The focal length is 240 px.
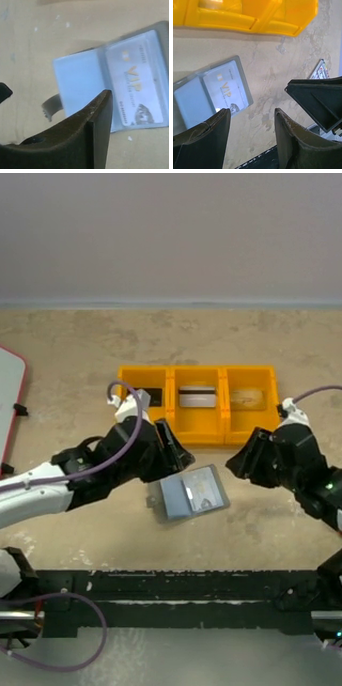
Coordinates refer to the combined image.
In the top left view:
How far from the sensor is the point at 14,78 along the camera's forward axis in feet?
1.482

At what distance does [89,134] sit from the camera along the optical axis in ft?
0.304

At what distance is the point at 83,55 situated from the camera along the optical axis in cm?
27.9

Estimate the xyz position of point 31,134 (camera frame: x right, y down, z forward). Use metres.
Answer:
(-0.085, 0.084, 0.447)

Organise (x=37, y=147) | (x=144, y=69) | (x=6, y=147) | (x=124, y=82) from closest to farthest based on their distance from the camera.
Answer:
(x=6, y=147) < (x=37, y=147) < (x=144, y=69) < (x=124, y=82)

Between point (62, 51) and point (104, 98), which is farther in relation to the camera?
point (62, 51)

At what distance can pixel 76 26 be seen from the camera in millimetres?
316

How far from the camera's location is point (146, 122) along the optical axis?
9.75 inches

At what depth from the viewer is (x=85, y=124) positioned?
9.5 centimetres

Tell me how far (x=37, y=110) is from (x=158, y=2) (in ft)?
0.886

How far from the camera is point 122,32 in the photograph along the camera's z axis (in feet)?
0.865

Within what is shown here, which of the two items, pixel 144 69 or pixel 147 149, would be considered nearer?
pixel 144 69

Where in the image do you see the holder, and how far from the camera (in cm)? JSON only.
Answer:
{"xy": [141, 94], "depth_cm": 24.6}

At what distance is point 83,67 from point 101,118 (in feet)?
0.557

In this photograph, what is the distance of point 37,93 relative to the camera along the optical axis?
410mm

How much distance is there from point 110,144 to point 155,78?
12.1 centimetres

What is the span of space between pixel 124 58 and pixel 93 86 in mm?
50

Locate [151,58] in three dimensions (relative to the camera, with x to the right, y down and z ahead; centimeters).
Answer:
(6.5, -2.5, 23.0)
